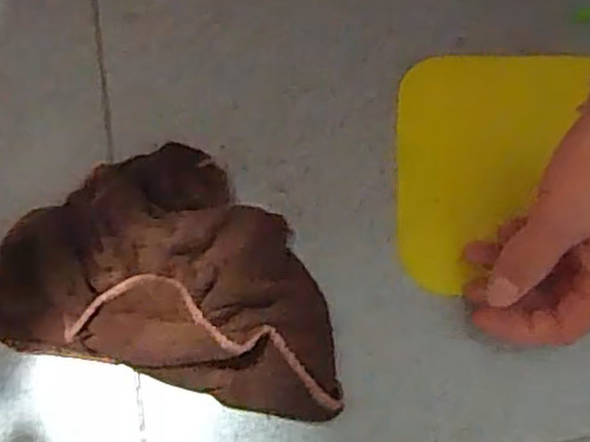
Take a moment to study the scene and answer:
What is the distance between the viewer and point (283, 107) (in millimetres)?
400

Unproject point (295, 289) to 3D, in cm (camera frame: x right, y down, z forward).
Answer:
(0.0, 3.3, 35.8)

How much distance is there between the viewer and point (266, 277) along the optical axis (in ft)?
1.16

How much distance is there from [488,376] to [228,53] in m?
0.22

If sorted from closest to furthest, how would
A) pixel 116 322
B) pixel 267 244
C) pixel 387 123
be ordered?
pixel 116 322
pixel 267 244
pixel 387 123

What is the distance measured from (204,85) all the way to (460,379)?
0.681ft

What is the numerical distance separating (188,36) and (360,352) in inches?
7.98

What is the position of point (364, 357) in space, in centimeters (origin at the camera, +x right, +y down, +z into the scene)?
(3.4, 6.7, 35.8)

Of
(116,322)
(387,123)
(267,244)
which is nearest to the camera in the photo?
(116,322)

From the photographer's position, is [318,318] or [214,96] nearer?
[318,318]

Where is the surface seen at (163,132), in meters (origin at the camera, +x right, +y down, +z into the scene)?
(-0.072, -0.049, 0.396)

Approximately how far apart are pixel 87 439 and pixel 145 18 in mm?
232

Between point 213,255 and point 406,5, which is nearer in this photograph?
point 213,255

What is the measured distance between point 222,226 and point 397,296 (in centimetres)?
9.5

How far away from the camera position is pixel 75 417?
0.35m

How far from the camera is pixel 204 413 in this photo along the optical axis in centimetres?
35.1

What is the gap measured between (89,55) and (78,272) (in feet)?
0.44

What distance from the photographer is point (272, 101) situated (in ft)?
1.32

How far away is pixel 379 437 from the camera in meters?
0.35

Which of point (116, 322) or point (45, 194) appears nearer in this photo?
point (116, 322)

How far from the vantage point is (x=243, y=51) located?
0.41m

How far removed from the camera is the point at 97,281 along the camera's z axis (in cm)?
34.1

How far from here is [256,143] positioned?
1.294 feet
